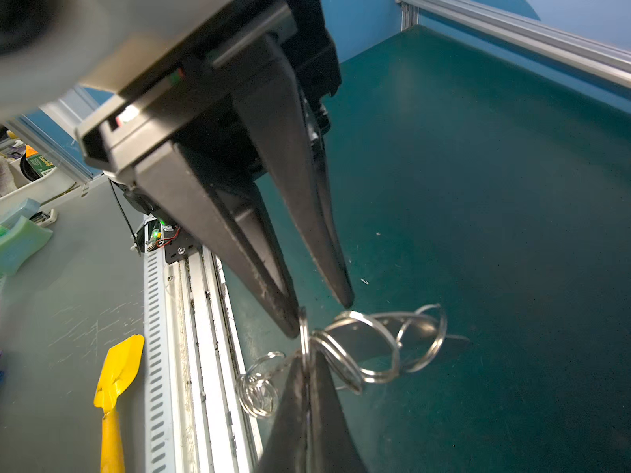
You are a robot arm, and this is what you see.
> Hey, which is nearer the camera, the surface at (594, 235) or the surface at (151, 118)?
The surface at (151, 118), by the look of it.
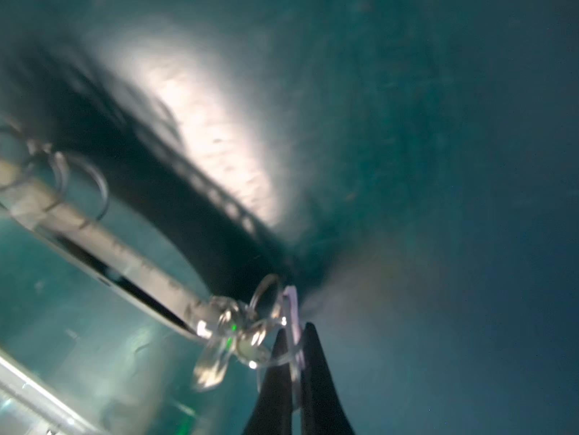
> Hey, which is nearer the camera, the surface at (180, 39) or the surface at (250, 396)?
The surface at (180, 39), by the look of it.
